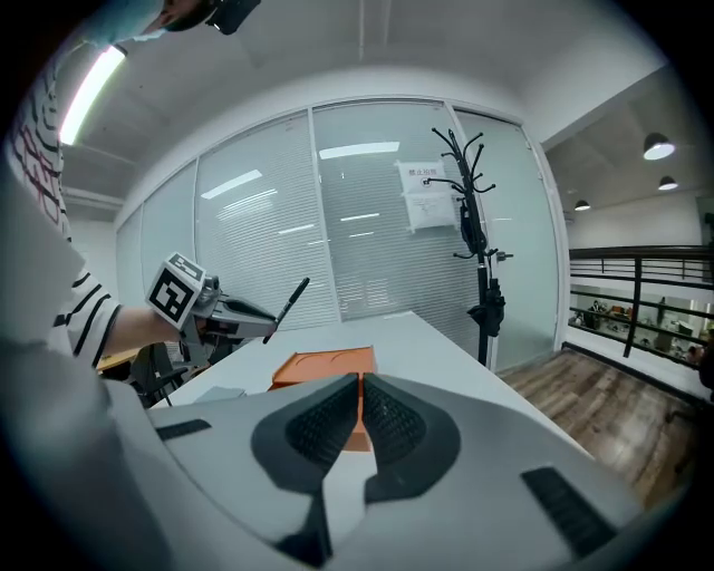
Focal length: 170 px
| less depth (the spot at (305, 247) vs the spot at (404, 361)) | spot at (404, 361) |
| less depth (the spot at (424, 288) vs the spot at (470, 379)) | spot at (470, 379) |
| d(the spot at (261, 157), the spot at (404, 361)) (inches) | 62.2 |
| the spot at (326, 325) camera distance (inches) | 41.9 |
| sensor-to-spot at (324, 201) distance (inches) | 39.5 |
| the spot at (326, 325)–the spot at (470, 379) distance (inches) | 34.6 |
